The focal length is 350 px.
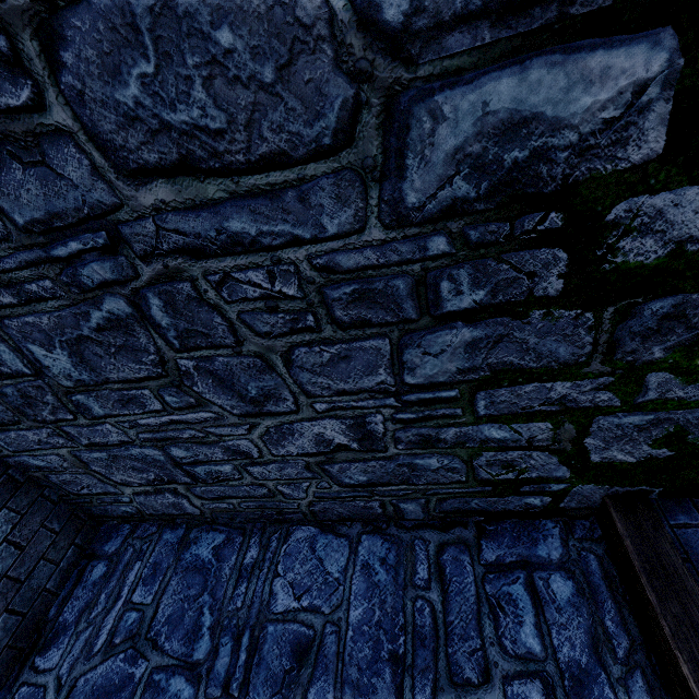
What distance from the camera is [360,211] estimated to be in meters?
1.26

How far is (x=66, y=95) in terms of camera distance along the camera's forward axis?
1.12 m

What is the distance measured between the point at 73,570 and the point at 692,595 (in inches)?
185

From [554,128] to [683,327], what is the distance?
1025mm

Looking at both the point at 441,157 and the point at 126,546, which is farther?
the point at 126,546

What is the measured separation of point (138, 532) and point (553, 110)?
14.3 feet

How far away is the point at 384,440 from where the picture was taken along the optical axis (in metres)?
2.16

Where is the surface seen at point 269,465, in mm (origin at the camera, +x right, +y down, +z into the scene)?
(-575, 833, 2502)

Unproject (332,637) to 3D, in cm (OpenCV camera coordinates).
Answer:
(-12, 198, 240)

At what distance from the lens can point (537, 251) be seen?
129 centimetres

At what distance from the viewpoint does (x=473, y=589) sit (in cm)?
241

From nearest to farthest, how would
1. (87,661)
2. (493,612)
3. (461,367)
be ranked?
(461,367), (493,612), (87,661)

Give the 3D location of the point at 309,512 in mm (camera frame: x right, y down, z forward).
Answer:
(-335, 1372, 2938)

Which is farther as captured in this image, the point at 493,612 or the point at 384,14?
the point at 493,612

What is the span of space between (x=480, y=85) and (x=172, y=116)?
95cm

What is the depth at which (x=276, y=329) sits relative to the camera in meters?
1.67

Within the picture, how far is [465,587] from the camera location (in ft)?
7.96

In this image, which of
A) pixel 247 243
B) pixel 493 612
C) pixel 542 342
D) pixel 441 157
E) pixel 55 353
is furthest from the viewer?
pixel 493 612

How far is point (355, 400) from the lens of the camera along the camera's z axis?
6.37ft

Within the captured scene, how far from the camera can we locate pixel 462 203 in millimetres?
1210

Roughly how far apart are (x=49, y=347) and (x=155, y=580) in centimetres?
229

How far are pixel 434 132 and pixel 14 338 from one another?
7.58 ft

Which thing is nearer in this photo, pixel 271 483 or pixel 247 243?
pixel 247 243
